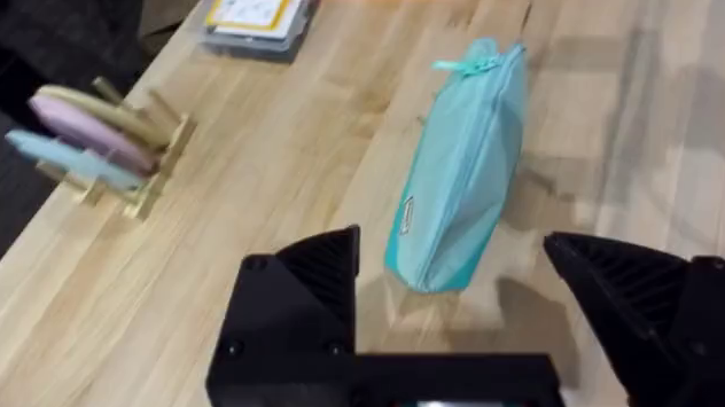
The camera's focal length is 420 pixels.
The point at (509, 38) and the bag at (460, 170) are 247 mm apart.
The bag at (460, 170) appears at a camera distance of 317 mm.
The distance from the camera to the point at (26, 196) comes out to 1632 mm.
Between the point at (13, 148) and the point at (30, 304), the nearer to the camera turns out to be the point at (30, 304).
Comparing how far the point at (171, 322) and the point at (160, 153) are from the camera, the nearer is the point at (171, 322).
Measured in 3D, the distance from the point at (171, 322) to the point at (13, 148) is 1909 mm.
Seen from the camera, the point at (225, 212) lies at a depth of 427 mm.
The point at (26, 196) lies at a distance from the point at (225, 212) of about 1686 mm.
